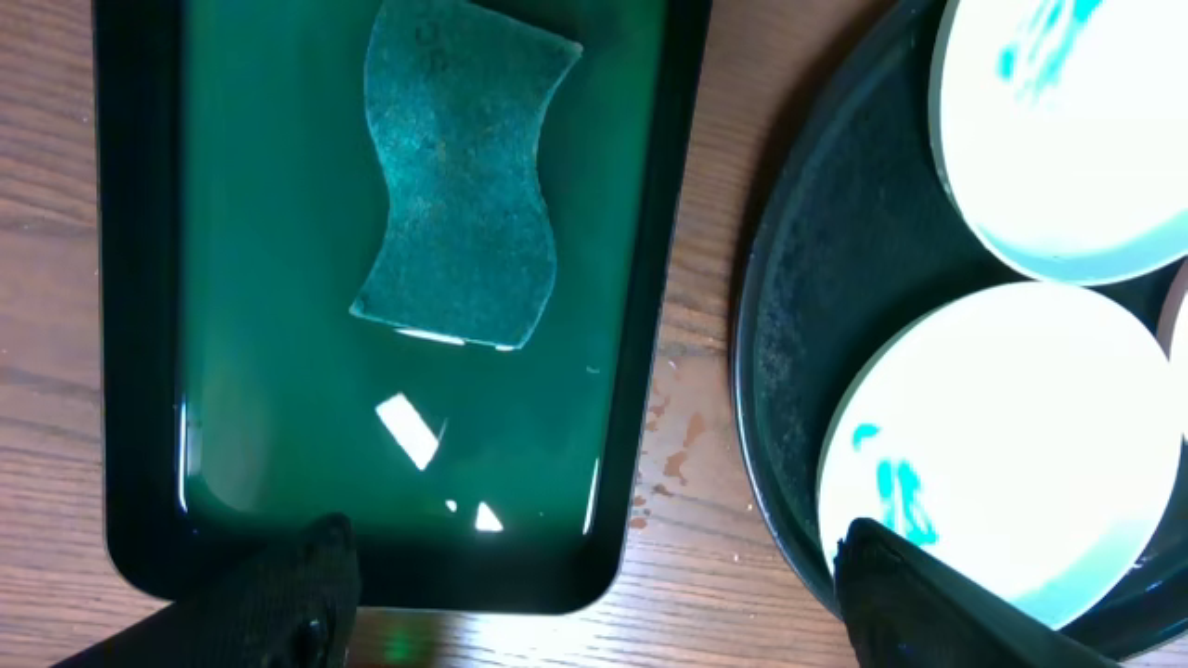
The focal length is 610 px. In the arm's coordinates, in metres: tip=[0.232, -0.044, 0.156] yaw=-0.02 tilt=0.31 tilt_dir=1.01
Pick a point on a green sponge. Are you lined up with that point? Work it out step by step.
Green sponge: at (468, 67)
Going straight down, the gripper lands at: (532, 340)
Error right in the image: about -0.022 m
Error up in the image: about 0.104 m
Image right, in the arm's axes = (cos(yaw), sin(yaw)) = (cos(-0.02), sin(-0.02)) = (1.000, -0.020)
Image up, in the arm's axes = (-sin(yaw), cos(yaw)) = (0.020, 1.000)
Move = error right * image right + error up * image up = -0.022 * (1.000, -0.020) + 0.104 * (0.020, 1.000) = (-0.020, 0.104) m
Goal = tip + move = (0.232, -0.044) + (-0.020, 0.104) = (0.212, 0.060) m
Distance to move = sqrt((-0.020)^2 + 0.104^2) = 0.106 m
Lined up (within 0.02 m)? 0.106 >= 0.02, so no
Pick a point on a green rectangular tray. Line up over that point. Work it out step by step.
Green rectangular tray: at (253, 377)
Going straight down, the gripper lands at: (532, 340)
Error right in the image: about -0.113 m
Error up in the image: about -0.012 m
Image right, in the arm's axes = (cos(yaw), sin(yaw)) = (cos(-0.02), sin(-0.02)) = (1.000, -0.020)
Image up, in the arm's axes = (-sin(yaw), cos(yaw)) = (0.020, 1.000)
Move = error right * image right + error up * image up = -0.113 * (1.000, -0.020) + (-0.012) * (0.020, 1.000) = (-0.113, -0.010) m
Goal = tip + move = (0.232, -0.044) + (-0.113, -0.010) = (0.119, -0.054) m
Distance to move = sqrt((-0.113)^2 + (-0.010)^2) = 0.113 m
Lined up before moving (within 0.02 m)? 0.113 >= 0.02, so no
